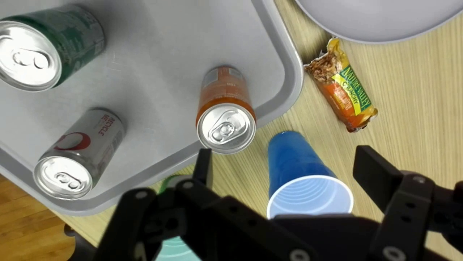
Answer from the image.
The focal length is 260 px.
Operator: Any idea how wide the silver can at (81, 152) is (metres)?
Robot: 0.057 m or so.
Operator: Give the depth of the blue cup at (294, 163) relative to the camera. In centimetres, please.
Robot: Looks like 29.6 cm.
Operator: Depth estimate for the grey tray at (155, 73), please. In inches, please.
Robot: I'd estimate 12.5 in.
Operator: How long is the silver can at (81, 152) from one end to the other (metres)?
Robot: Probably 0.113 m.
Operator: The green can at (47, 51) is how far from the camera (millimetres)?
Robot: Somewhere near 199 mm.
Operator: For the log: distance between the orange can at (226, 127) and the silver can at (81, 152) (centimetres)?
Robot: Estimated: 14.6 cm.
